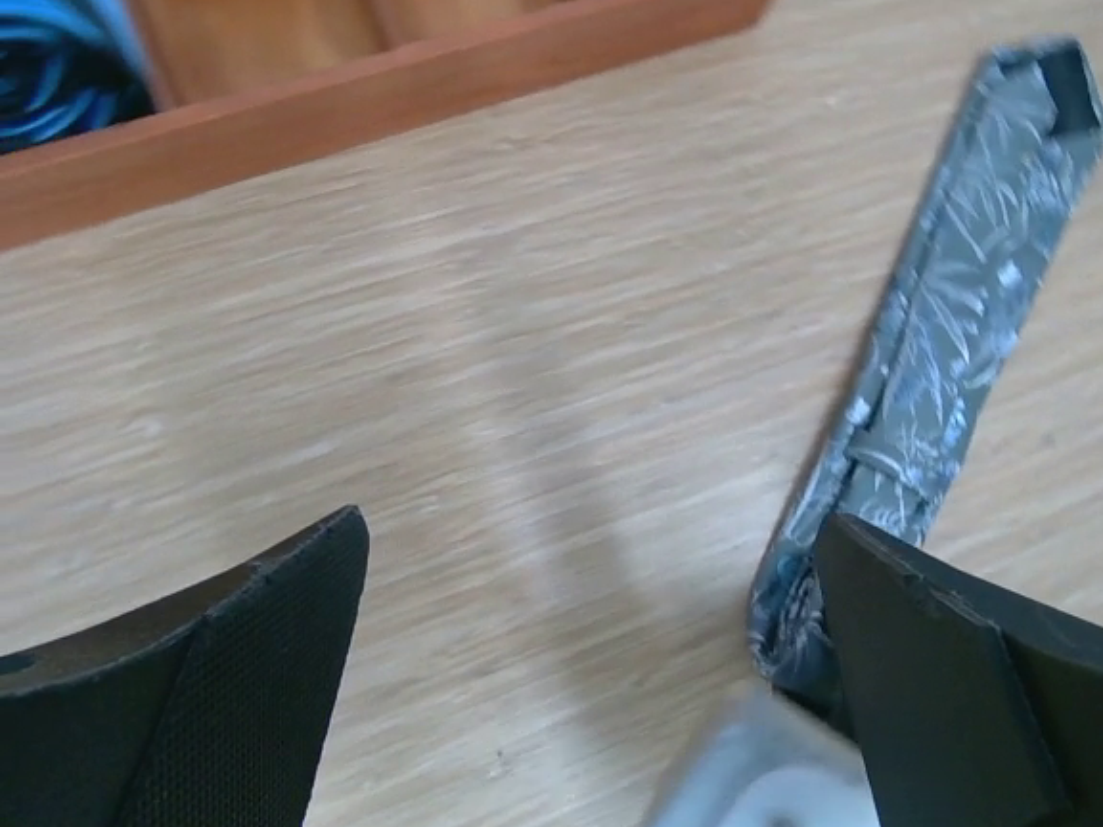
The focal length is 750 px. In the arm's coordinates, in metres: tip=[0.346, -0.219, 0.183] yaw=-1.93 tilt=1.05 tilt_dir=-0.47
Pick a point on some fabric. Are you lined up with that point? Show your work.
Fabric: at (1031, 129)
Going straight down, the gripper lands at: (529, 547)
Offset right in the picture ~ 0.245 m
Offset up in the picture ~ 0.205 m
Picture right, in the arm's axes = (cos(yaw), sin(yaw)) = (cos(-1.93), sin(-1.93)) = (-0.352, -0.936)
Picture up, in the arm's axes = (-sin(yaw), cos(yaw)) = (0.936, -0.352)
Move = offset right * picture right + offset up * picture up = 0.245 * (-0.352, -0.936) + 0.205 * (0.936, -0.352) = (0.106, -0.301) m
Goal = tip + move = (0.346, -0.219) + (0.106, -0.301) = (0.452, -0.520) m
Distance to move = sqrt(0.106**2 + (-0.301)**2) = 0.319 m
Lined up (within 0.02 m)? 0.319 >= 0.02, so no
